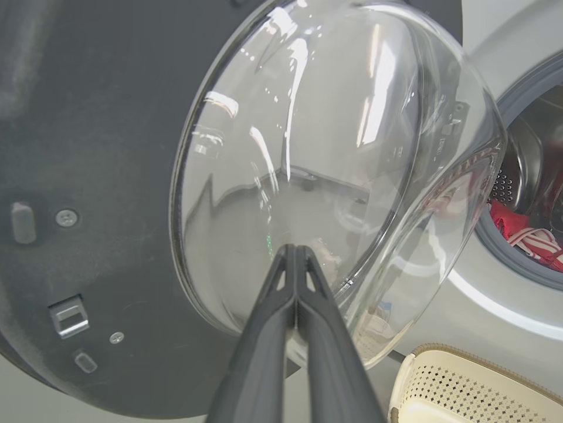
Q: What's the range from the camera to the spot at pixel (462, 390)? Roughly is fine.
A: I'd estimate 474 millimeters.
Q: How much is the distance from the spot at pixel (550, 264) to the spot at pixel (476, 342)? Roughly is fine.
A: Roughly 175 millimeters.
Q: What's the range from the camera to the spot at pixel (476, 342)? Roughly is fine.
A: Somewhere near 464 millimeters.
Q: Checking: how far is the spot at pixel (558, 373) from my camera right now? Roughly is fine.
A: The spot at pixel (558, 373) sits about 403 millimeters away.
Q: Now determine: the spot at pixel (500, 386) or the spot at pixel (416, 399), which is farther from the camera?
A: The spot at pixel (416, 399), it's more distant.
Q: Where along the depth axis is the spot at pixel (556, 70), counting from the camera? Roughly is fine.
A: Its depth is about 296 millimeters.
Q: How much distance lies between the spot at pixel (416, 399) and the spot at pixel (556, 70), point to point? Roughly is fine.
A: Around 543 millimeters, point to point.
